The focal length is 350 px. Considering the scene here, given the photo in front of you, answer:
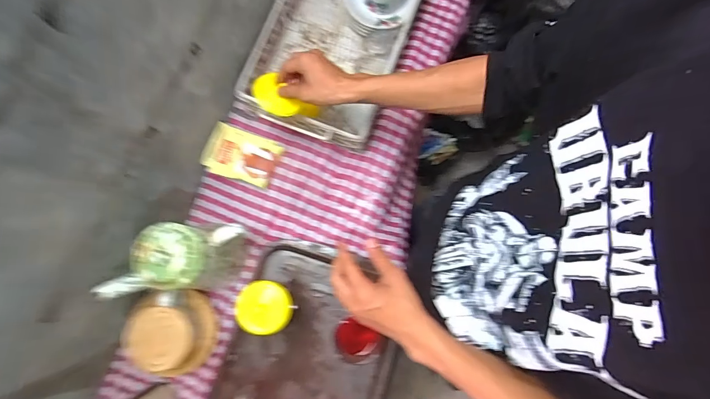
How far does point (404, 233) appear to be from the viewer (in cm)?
73.2

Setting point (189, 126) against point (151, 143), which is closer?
point (151, 143)

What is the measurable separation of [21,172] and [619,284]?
525 millimetres

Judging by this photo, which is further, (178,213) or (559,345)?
(178,213)

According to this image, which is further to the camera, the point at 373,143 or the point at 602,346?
the point at 373,143

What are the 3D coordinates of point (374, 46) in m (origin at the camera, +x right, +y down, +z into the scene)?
(0.036, -0.280, 0.637)

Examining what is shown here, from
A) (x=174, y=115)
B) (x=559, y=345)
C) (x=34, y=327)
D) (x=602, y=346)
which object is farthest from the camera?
(x=174, y=115)

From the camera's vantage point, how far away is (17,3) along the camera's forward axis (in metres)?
0.296

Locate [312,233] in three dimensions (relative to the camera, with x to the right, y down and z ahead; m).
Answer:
(-0.085, 0.067, 0.690)

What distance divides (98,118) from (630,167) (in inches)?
20.61

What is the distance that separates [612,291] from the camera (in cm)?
22.4

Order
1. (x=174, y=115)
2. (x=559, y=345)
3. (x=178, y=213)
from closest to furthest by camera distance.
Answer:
(x=559, y=345) < (x=174, y=115) < (x=178, y=213)

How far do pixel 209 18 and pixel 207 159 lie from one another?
9.85 inches

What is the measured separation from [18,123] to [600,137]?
19.89 inches

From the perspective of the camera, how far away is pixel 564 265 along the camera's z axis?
0.270 metres

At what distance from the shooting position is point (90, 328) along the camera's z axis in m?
0.548

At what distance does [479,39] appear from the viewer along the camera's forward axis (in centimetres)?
90.4

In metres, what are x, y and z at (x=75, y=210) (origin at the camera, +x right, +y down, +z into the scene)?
(-0.347, 0.014, 0.433)

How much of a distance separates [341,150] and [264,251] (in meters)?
0.252

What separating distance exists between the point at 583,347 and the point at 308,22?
2.432 feet

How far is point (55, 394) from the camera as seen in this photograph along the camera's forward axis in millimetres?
523

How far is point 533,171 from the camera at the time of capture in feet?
1.045

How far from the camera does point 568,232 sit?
0.907ft
